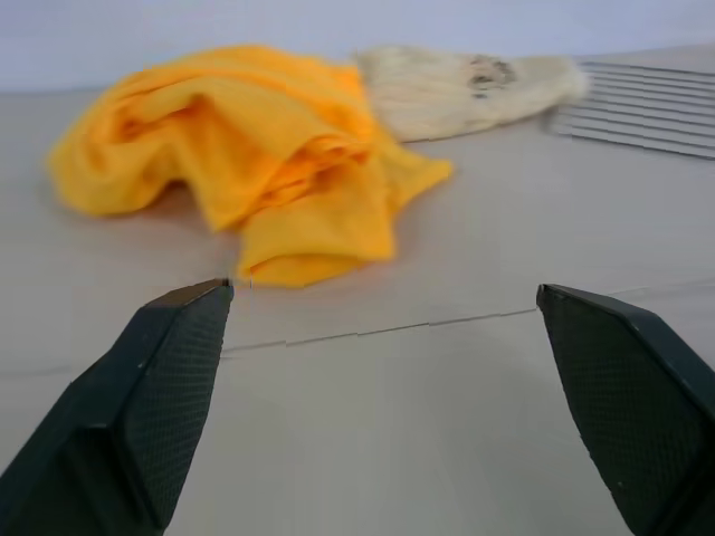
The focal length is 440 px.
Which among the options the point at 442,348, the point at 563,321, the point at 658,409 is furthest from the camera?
the point at 442,348

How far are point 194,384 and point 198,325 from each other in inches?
0.42

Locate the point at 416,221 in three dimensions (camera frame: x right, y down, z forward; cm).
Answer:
(3.6, -2.9, 27.2)

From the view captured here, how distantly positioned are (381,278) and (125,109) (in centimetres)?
17.6

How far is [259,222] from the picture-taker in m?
0.237

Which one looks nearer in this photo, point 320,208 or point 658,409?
point 658,409

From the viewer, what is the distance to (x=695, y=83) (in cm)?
44.9

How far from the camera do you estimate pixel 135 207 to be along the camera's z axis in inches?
10.35

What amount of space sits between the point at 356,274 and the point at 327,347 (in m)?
0.052

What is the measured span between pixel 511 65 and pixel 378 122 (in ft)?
0.618

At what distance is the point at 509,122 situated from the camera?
389 mm

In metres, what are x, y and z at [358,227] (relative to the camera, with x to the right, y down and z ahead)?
(0.000, -0.022, 0.231)

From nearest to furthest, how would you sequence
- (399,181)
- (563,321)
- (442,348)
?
(563,321) < (442,348) < (399,181)

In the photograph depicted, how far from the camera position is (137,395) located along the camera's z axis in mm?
61

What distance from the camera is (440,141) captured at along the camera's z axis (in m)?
0.367

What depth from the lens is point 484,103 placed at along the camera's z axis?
40.0cm

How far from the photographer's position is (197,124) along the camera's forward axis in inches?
9.39

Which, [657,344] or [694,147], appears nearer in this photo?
[657,344]

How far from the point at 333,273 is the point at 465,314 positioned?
0.222 ft

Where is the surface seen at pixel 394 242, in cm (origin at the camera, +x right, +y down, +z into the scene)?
(2.2, -1.5, 25.5)

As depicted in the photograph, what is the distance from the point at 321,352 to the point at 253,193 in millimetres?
105

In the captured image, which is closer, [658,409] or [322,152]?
[658,409]

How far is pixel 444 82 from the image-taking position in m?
0.413
